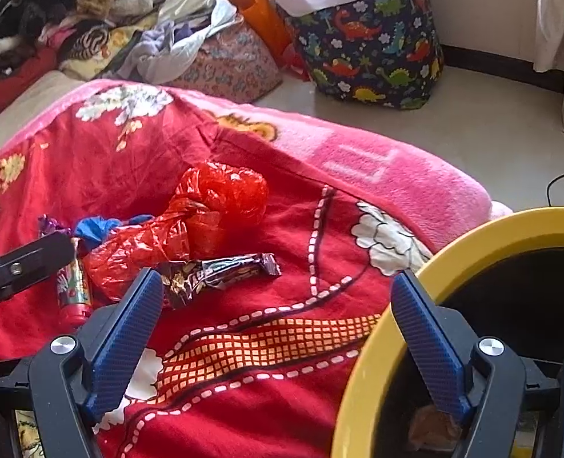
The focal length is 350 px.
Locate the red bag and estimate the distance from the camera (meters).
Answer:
(194, 220), 0.247 meters

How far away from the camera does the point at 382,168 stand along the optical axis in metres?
0.293

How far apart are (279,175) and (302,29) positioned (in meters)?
0.993

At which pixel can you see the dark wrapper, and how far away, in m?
(217,272), 0.231 m

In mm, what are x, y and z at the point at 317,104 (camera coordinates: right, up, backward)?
(140, 485, -1306)

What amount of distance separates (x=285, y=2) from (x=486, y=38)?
80.0 centimetres

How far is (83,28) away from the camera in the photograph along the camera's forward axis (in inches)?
50.18

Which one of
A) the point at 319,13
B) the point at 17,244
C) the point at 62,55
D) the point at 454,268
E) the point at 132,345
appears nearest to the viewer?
the point at 132,345

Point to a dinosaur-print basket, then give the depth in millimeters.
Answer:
[371,43], 955 millimeters

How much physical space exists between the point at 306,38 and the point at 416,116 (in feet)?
1.549

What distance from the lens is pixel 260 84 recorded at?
4.659 feet

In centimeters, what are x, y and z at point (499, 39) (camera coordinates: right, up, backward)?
(84.8, 69.4, -100.4)

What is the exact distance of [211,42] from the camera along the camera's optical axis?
48.07 inches

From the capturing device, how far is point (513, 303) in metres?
0.208

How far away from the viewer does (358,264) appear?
23.6 centimetres

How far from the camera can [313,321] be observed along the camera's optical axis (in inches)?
8.45

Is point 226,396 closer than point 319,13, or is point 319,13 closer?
point 226,396

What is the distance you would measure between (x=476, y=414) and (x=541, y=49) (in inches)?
49.98

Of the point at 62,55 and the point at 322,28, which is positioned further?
the point at 62,55

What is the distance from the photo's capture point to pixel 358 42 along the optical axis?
0.970m
